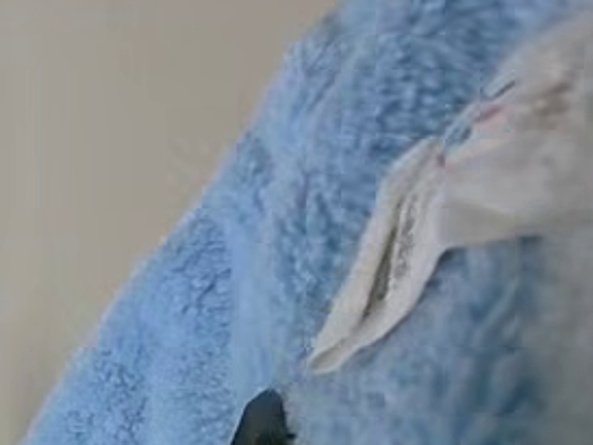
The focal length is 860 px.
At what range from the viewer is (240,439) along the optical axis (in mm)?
71

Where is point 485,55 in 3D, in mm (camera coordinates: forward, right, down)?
(88, 18, -16)

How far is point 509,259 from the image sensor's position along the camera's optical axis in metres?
0.078

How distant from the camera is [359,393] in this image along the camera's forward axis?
73mm

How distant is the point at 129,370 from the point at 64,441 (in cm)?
4.0

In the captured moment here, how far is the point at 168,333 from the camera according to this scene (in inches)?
5.86

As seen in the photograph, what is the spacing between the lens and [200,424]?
0.137 m

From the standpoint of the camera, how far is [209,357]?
0.137m

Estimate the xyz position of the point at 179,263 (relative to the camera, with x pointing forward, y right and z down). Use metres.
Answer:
(0.146, -0.020, 0.007)

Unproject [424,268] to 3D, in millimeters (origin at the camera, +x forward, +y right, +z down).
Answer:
(76, 11, 4)

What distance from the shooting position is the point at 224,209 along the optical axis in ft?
0.440

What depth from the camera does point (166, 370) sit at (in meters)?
0.150

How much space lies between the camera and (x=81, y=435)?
0.180 metres
